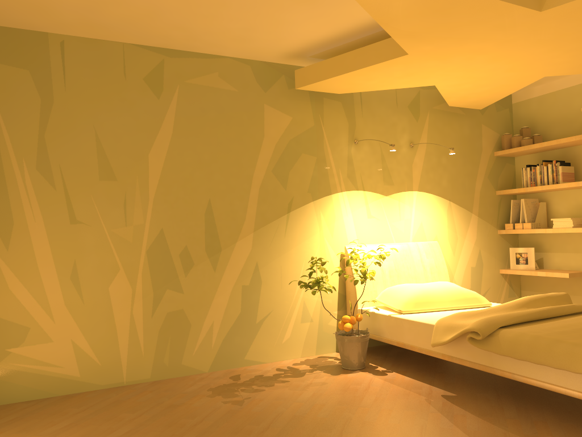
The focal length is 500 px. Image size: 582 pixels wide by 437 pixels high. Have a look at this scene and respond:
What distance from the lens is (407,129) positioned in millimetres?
4678

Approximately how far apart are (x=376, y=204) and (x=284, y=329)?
1378 millimetres

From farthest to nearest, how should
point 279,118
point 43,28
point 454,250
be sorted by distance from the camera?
point 454,250, point 279,118, point 43,28

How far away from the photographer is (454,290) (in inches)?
155

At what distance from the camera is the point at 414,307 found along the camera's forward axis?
3.75m

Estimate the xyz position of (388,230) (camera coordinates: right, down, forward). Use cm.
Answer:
(88, 10, 453)

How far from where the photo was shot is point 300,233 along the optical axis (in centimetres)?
414

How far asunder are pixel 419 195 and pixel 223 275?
2.03 meters

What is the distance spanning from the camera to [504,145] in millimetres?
5092

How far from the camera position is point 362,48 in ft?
11.7

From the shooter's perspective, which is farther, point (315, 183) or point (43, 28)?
point (315, 183)

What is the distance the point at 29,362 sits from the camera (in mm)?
3227

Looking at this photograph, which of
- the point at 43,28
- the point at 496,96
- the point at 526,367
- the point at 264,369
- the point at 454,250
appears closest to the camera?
the point at 526,367

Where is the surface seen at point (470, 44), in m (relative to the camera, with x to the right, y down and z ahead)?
(1.12, -1.09, 3.15)

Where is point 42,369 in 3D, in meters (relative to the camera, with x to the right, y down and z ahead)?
(-1.60, 0.97, 3.26)

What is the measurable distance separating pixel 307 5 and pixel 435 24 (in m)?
0.78

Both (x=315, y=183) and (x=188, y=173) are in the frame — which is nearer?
(x=188, y=173)

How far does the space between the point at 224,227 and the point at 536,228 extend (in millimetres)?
3053

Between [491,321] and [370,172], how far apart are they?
6.37 ft

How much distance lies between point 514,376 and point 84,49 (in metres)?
3.39

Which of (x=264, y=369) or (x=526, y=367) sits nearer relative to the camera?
(x=526, y=367)

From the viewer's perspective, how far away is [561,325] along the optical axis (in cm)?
290

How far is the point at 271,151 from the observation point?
405 centimetres
